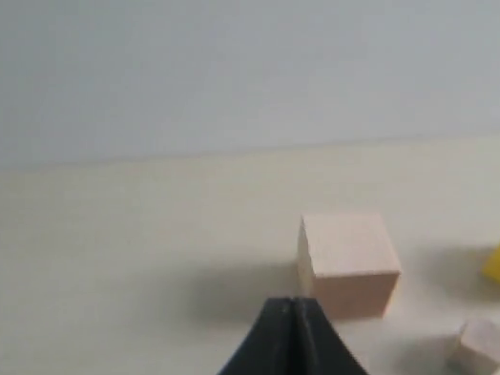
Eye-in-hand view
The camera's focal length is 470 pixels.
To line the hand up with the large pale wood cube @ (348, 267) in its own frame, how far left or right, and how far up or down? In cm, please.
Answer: right by 4.9; down by 12.2
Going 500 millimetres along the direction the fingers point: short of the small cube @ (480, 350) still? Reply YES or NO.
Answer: NO
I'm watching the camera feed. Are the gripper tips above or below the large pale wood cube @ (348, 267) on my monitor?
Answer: below
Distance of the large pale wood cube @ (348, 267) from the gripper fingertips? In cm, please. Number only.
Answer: 29.7
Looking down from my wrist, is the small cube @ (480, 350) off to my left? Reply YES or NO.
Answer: NO
